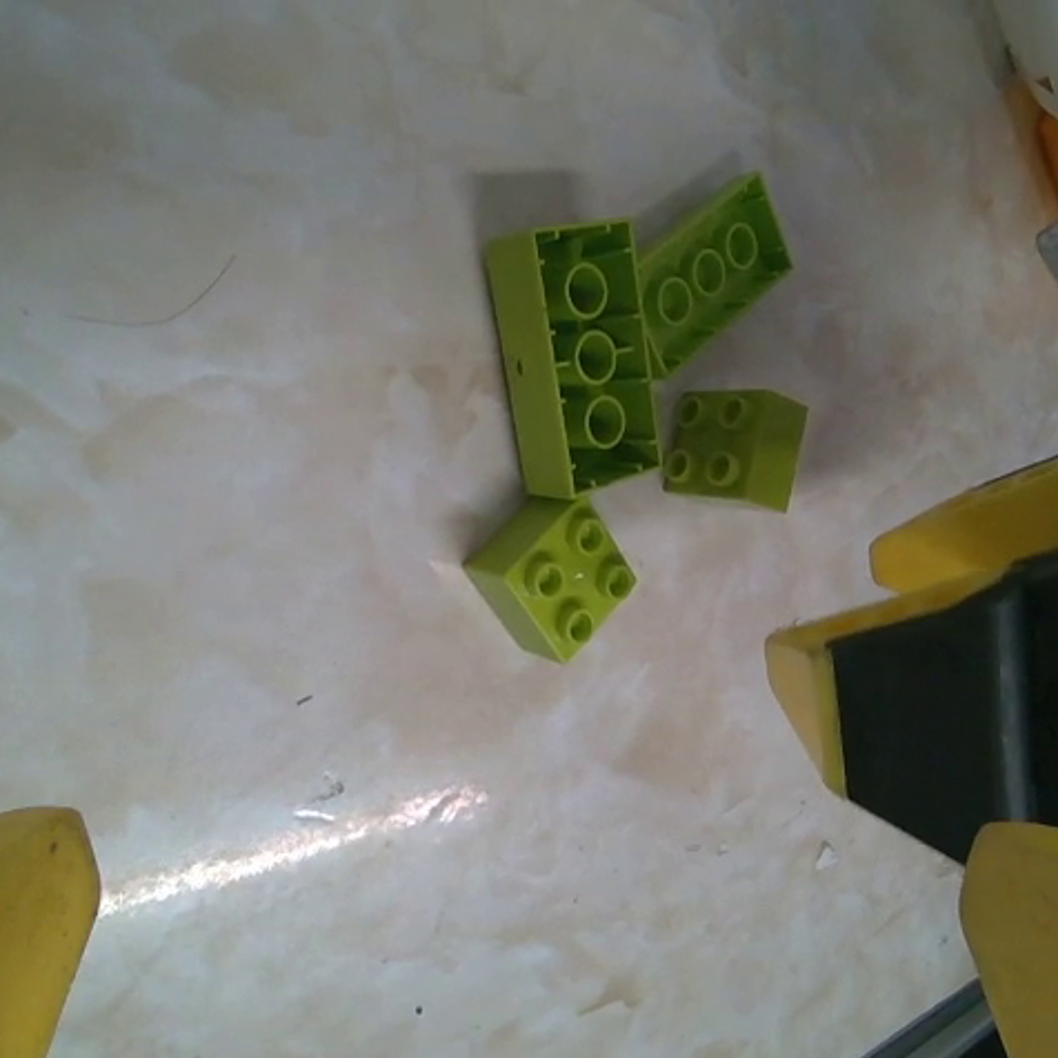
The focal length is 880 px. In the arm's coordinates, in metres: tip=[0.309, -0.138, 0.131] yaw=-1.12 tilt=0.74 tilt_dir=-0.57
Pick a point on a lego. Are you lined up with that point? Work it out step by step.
Lego: at (550, 572)
Spot straight below the gripper: (191, 656)
Error right in the picture ≈ 0.080 m
Error up in the picture ≈ 0.014 m
Picture right, in the arm's axes = (cos(yaw), sin(yaw)) = (cos(-1.12), sin(-1.12)) = (0.436, -0.900)
Picture up, in the arm's axes = (-sin(yaw), cos(yaw)) = (0.900, 0.436)
Move = error right · picture right + error up · picture up = 0.080 · (0.436, -0.900) + 0.014 · (0.900, 0.436) = (0.047, -0.066) m
New position = tip + move = (0.309, -0.138) + (0.047, -0.066) = (0.356, -0.204) m
Distance to move = √(0.047² + (-0.066)²) = 0.081 m
Lined up (within 0.02 m)? 0.081 ≥ 0.02, so no
